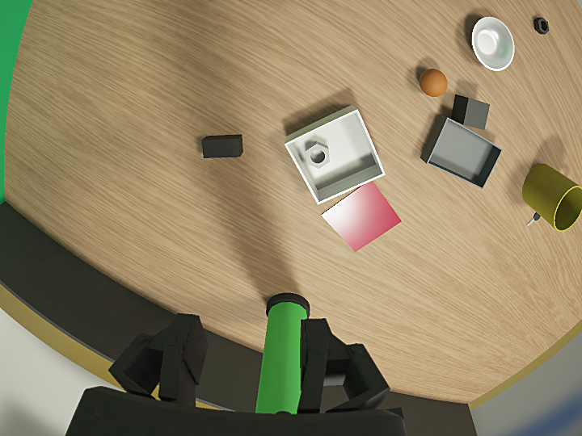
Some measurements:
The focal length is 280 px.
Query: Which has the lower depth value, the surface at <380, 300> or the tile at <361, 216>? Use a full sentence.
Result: Depth-wise, of the surface at <380, 300> and the tile at <361, 216>, the nearer is the tile at <361, 216>.
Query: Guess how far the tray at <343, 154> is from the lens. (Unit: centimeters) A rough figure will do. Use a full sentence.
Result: The tray at <343, 154> has a depth from the camera of 40 centimetres.
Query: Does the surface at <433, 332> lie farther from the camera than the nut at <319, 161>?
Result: yes
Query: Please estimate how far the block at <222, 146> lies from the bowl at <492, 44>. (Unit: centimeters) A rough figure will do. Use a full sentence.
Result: distance from the block at <222, 146> to the bowl at <492, 44> is roughly 43 centimetres
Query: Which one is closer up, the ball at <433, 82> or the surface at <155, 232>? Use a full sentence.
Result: Of the two, the ball at <433, 82> and the surface at <155, 232>, the one nearest the camera is the ball at <433, 82>.
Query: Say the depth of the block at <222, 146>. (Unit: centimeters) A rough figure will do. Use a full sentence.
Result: Seen from the camera, the block at <222, 146> lies at a depth of 37 centimetres.
